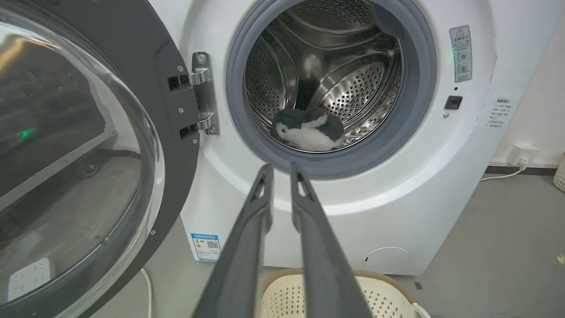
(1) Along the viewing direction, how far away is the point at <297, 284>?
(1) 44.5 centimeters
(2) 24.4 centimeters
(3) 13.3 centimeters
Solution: (1) 44.5 centimeters
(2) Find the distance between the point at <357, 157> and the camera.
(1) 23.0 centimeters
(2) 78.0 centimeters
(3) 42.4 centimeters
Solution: (3) 42.4 centimeters
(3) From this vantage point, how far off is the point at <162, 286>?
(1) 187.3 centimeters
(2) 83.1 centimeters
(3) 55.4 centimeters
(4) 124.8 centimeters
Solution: (3) 55.4 centimeters
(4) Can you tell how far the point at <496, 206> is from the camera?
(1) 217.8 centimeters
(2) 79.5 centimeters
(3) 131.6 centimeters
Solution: (2) 79.5 centimeters
